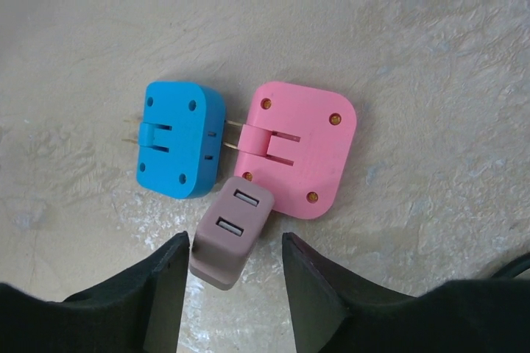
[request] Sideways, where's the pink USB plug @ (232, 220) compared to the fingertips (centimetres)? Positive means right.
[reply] -0.1
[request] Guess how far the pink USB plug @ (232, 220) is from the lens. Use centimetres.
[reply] 13.5
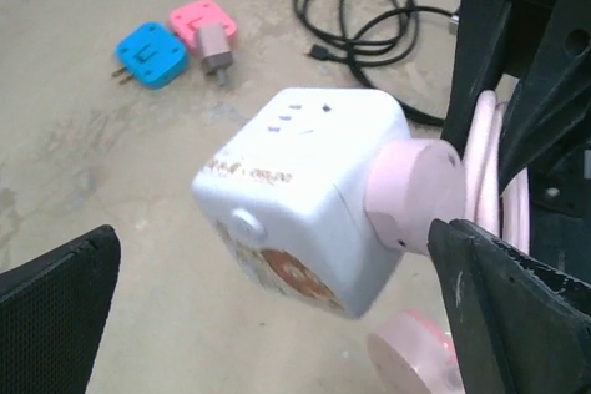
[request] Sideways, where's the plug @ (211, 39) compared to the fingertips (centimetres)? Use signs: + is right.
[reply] -9.1
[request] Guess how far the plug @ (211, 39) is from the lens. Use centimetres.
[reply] 52.5
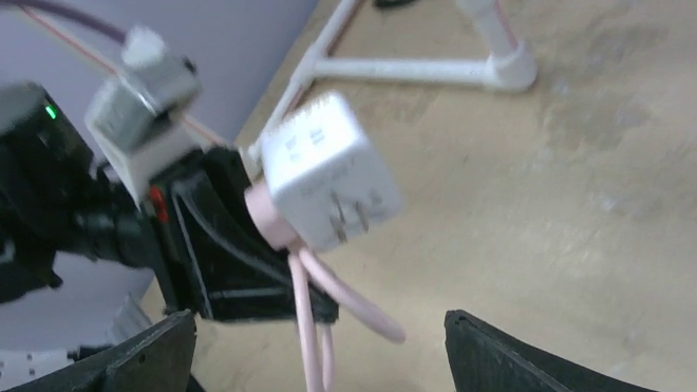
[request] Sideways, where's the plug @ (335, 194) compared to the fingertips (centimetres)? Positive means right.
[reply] 0.6
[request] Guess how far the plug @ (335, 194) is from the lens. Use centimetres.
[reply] 22.2
